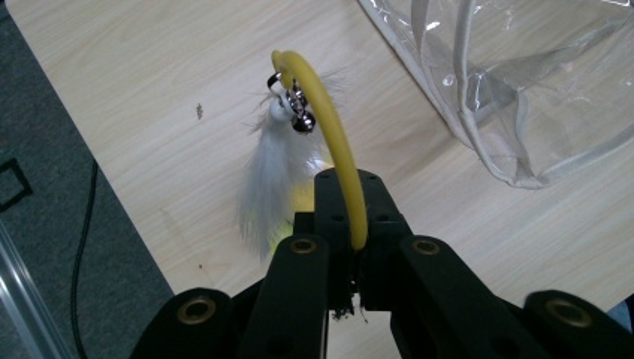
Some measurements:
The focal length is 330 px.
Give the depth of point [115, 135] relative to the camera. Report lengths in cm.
32.2 cm
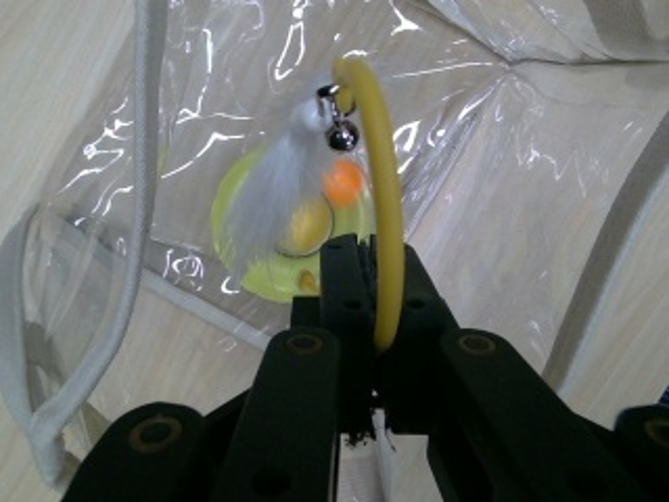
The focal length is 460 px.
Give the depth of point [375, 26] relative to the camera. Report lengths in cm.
28.4 cm
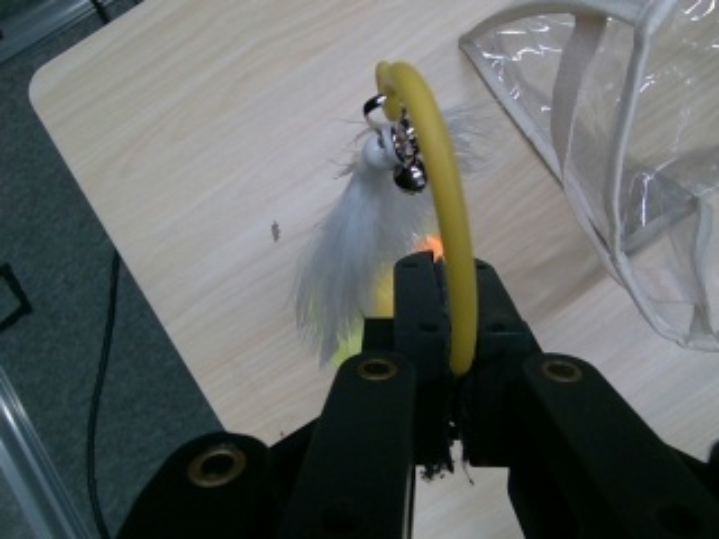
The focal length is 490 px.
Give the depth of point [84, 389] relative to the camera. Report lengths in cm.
106.6 cm
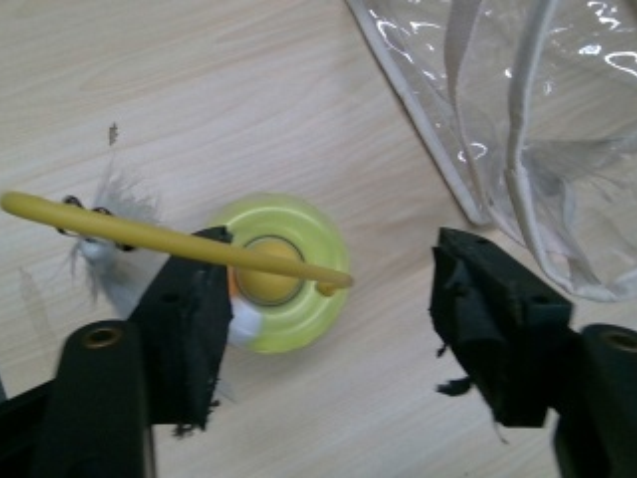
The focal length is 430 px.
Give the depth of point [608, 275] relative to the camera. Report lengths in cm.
19.9 cm
